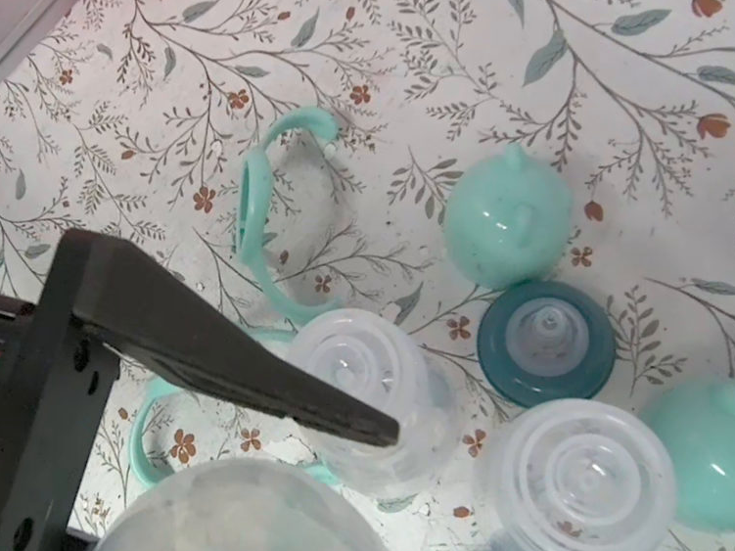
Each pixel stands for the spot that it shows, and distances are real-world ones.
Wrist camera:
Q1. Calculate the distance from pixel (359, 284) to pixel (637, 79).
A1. about 195 mm

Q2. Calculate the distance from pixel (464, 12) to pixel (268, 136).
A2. about 153 mm

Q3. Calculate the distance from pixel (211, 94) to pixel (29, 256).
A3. about 183 mm

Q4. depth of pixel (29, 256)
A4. about 473 mm

